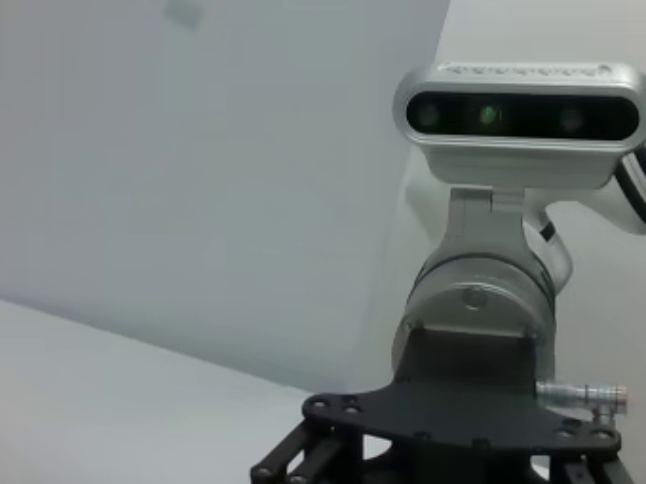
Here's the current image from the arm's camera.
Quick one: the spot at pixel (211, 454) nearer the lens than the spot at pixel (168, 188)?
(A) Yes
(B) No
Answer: A
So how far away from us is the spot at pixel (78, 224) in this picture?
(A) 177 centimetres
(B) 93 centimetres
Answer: B
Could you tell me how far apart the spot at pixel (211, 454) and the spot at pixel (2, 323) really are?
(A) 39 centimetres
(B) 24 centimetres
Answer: B
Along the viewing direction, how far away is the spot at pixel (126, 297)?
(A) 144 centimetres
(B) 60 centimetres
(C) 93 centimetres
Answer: C
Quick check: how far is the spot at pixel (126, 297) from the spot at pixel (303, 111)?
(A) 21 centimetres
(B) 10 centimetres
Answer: A
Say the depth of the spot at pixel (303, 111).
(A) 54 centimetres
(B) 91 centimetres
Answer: B
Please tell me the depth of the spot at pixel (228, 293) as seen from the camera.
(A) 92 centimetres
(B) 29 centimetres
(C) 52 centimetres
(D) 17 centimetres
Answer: A
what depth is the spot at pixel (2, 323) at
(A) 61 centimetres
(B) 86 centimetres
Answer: B
